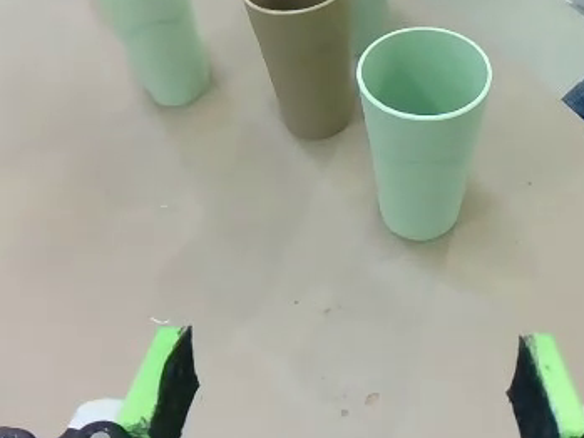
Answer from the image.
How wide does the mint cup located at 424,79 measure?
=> Somewhere near 74 mm.
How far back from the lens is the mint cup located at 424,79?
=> Estimated at 433 mm.
